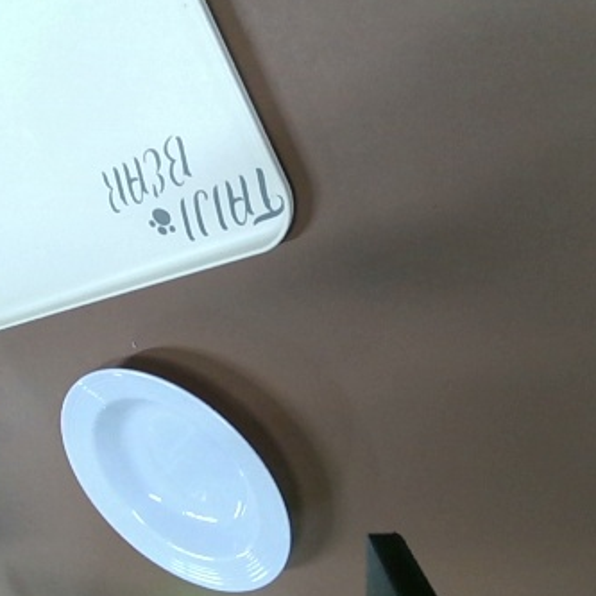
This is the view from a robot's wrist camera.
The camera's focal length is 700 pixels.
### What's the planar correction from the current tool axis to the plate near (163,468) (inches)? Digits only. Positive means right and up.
(-1.0, -5.4)

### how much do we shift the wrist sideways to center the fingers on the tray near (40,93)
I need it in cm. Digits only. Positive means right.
-10.2

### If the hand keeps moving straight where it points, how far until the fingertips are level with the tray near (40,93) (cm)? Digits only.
32.9

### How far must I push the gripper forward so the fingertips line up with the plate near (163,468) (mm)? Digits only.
408

